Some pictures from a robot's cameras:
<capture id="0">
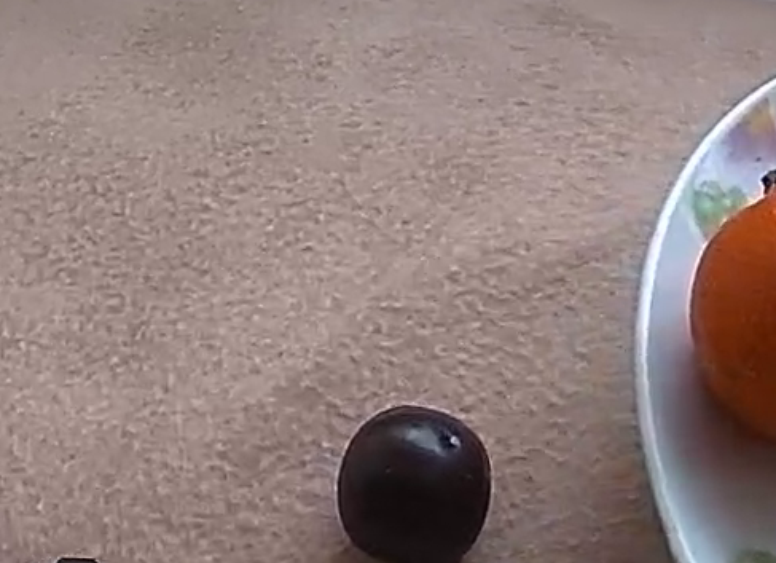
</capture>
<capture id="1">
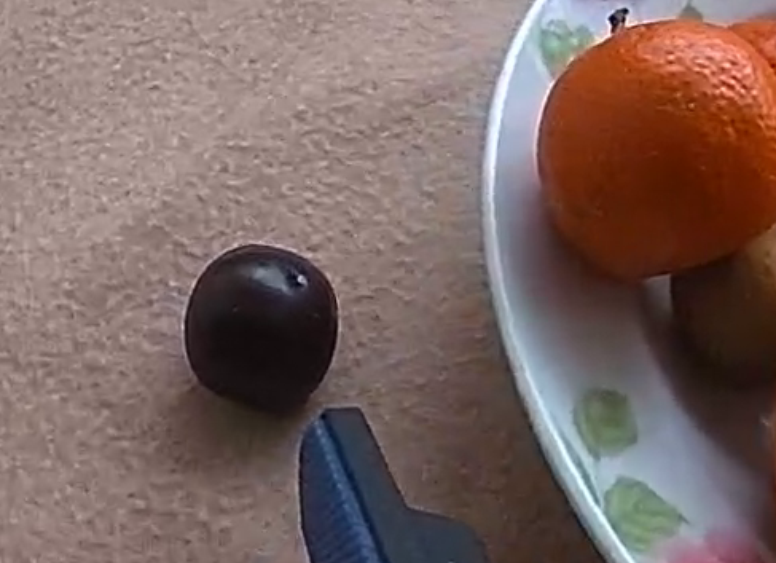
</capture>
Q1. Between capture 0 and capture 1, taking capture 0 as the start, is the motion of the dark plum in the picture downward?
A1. No.

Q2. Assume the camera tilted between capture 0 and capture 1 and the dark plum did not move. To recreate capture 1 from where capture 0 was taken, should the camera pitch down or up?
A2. Down.

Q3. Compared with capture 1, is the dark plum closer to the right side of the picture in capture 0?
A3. Yes.

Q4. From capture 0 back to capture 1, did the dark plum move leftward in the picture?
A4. Yes.

